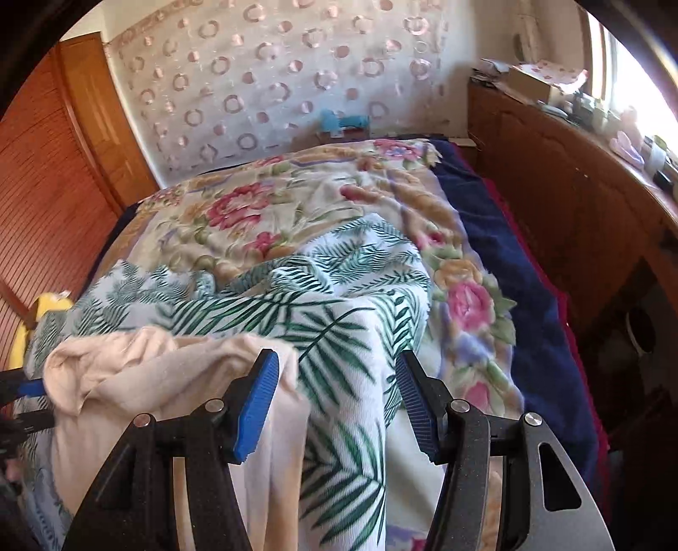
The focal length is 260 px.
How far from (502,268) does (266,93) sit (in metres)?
1.551

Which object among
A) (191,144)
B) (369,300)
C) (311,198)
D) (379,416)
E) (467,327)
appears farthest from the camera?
(191,144)

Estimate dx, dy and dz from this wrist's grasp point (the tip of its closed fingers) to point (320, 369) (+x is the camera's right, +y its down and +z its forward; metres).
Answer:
(-0.012, 0.011, 0.019)

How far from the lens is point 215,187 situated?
0.922m

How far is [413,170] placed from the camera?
0.779 meters

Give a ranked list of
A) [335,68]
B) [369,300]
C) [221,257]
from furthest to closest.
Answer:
1. [335,68]
2. [221,257]
3. [369,300]

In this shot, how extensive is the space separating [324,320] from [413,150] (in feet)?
3.003

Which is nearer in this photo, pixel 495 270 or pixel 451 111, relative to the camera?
pixel 495 270

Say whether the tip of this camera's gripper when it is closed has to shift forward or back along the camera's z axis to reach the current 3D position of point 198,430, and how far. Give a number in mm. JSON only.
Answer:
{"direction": "back", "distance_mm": 68}

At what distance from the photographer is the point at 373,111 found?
1309 millimetres

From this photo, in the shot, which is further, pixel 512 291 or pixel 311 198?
pixel 311 198

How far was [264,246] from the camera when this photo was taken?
637 mm

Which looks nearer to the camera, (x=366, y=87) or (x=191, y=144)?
(x=366, y=87)

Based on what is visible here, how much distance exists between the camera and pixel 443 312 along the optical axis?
17.51 inches

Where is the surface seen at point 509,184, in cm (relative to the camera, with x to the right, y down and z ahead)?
(88.1, -54.0, 106.6)

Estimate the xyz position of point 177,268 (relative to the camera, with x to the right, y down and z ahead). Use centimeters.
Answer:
(-46.4, -5.7, 65.0)

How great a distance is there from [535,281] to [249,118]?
1680mm

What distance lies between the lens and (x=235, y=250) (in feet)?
2.139

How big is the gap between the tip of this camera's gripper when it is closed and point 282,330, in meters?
0.055

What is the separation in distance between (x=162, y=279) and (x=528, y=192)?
1.470 metres

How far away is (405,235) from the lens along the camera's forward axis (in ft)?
1.935

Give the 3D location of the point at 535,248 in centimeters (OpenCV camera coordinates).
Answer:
(92.1, -19.0, 96.6)

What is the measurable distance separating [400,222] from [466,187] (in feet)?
0.921

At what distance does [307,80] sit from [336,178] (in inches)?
37.78

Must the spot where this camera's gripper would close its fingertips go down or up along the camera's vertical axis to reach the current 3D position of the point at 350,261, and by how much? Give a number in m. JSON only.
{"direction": "up", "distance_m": 0.093}

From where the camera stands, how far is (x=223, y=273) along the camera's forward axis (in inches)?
22.99

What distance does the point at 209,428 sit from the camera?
63 mm
